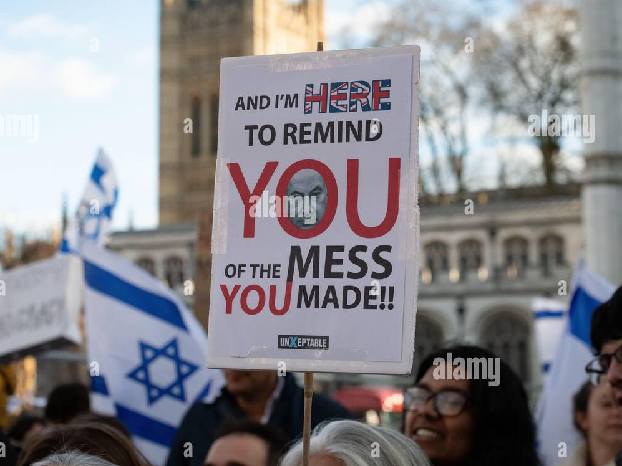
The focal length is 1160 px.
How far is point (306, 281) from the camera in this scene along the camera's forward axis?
2.65 meters

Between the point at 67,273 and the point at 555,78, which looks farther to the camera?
the point at 555,78

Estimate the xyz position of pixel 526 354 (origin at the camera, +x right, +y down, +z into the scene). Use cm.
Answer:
(771, 435, 4159)

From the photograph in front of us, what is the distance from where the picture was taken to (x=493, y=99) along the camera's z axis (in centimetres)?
4627

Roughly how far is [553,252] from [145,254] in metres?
18.2

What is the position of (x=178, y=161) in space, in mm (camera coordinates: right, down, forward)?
(-9115, -4944, 79129)

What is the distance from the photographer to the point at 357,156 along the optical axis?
2.68 meters

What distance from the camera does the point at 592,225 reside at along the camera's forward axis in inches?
1377

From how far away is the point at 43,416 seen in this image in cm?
813

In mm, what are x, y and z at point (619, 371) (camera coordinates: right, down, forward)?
(867, 390, 3273)

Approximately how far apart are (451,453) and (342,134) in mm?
1547

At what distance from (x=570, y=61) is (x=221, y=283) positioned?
4565cm

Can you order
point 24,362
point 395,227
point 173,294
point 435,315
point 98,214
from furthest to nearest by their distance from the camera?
1. point 435,315
2. point 24,362
3. point 98,214
4. point 173,294
5. point 395,227

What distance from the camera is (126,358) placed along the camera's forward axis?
7.16m

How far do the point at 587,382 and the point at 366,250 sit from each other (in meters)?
2.78

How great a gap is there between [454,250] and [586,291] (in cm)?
3646

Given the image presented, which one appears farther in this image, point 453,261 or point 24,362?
point 453,261

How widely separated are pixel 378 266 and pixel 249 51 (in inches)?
2992

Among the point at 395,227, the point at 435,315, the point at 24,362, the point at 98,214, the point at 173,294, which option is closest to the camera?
the point at 395,227

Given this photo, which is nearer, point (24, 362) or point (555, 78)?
point (24, 362)

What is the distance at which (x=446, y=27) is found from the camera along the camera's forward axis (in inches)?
1865

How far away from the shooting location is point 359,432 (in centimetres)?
274

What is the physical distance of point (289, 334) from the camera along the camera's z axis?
104 inches
